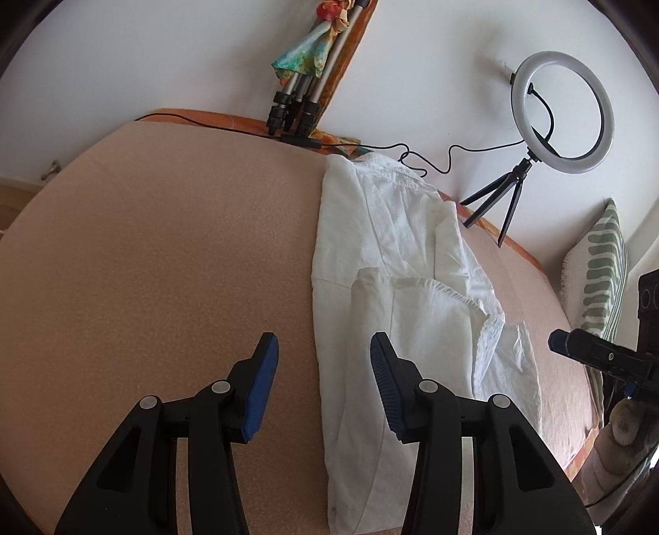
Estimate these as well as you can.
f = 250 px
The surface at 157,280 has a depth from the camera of 15.0 cm.
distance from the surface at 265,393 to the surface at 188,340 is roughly 8.0 cm
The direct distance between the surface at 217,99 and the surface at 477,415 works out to 54.2 cm.
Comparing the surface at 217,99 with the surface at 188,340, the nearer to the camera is the surface at 188,340.
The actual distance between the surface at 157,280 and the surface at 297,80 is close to 34.6 cm.
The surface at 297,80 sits 30.6 cm from the camera.
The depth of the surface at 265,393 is 8.2 cm.
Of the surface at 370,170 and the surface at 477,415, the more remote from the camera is the surface at 370,170.
